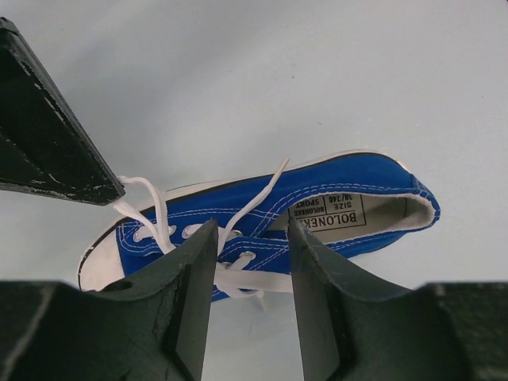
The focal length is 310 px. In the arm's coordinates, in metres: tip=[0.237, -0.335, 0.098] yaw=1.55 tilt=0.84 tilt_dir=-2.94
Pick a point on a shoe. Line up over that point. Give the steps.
Shoe: pixel (359, 192)
Spot straight below the gripper: (263, 222)
Gap right in the picture ≈ 0.051 m
Gap up in the picture ≈ 0.017 m
Picture right, in the arm's axes = (cos(yaw), sin(yaw)) = (cos(1.55), sin(1.55)) = (0.021, 1.000)
Picture up, in the arm's axes = (-sin(yaw), cos(yaw)) = (-1.000, 0.021)
Move = gap right × picture right + gap up × picture up = 0.051 × (0.021, 1.000) + 0.017 × (-1.000, 0.021) = (-0.016, 0.051) m
Goal = tip + move = (0.237, -0.335) + (-0.016, 0.051) = (0.221, -0.284) m
Length of the move = √((-0.016)² + 0.051²) = 0.053 m
Lined up to begin with (within 0.02 m)? 0.053 ≥ 0.02, so no
